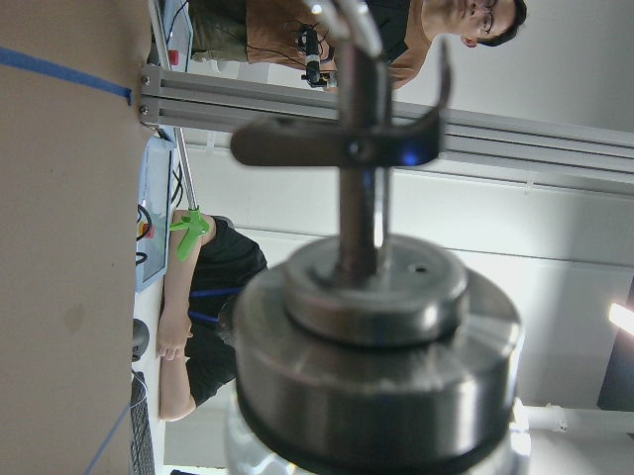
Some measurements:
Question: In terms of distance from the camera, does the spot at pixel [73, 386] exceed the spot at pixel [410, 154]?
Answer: yes

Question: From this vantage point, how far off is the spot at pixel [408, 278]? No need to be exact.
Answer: 16 centimetres

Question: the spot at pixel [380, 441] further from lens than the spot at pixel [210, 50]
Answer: no

